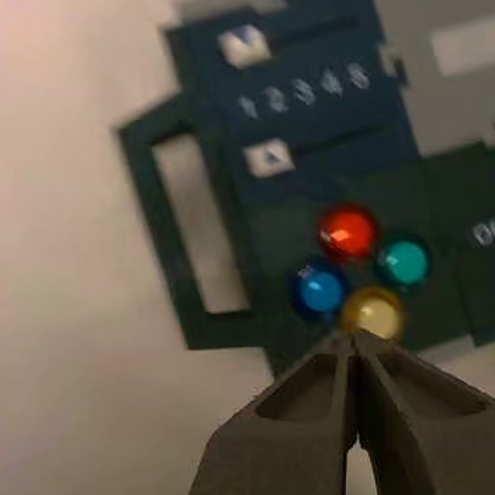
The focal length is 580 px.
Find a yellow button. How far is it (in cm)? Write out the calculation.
Pixel: (373, 312)
Edge pixels: (344, 305), (404, 317)
Apparent size = sqrt((404 - 344)^2 + (317 - 305)^2) = 61 px
Actual size ≈ 3.2 cm
Depth = focal length * actual size / apparent size = 580 * 3.2 / 61 = 30.4 cm
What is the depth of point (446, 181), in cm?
31.1
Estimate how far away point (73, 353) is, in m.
0.361
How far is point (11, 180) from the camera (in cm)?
35.2
